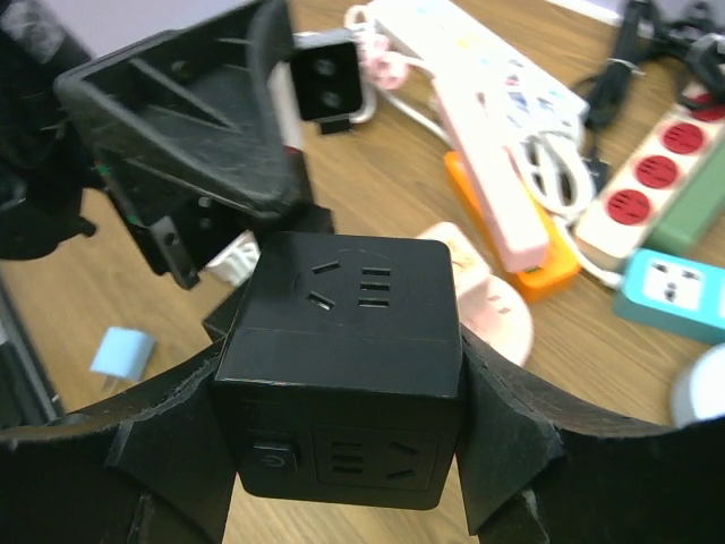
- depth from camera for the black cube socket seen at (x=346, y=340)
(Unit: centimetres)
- roughly 10.8 centimetres
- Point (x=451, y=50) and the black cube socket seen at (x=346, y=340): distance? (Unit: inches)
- roughly 18.8 inches
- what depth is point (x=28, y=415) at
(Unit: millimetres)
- roughly 407 millimetres
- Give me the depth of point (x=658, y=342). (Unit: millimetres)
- roughly 339 millimetres
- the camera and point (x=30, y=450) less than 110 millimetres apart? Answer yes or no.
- yes
